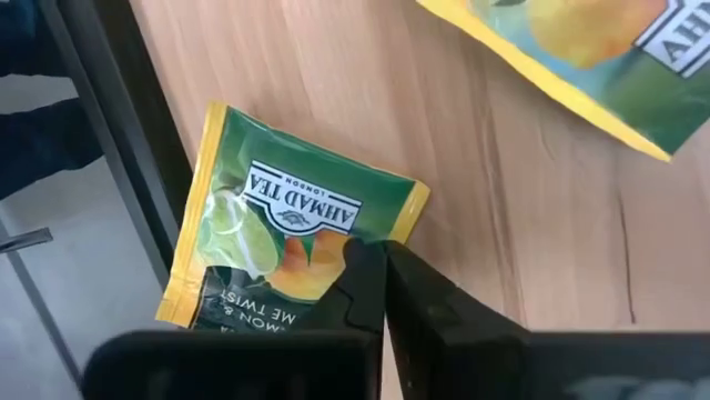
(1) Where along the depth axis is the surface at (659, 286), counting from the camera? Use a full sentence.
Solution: The range from the camera to the surface at (659, 286) is 8.4 cm.
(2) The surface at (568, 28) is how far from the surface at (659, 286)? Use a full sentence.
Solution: As the crow flies, the surface at (659, 286) to the surface at (568, 28) is 6.4 cm.
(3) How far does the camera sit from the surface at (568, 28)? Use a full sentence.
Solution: The estimated depth of the surface at (568, 28) from the camera is 6.4 cm.
